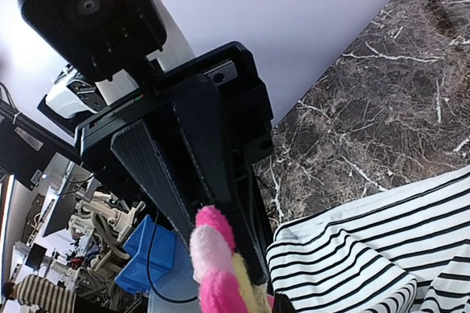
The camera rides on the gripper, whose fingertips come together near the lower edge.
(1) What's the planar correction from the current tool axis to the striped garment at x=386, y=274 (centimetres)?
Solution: 15.3 centimetres right, 13.6 centimetres down
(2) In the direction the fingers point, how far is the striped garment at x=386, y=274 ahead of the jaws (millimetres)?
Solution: 127 millimetres
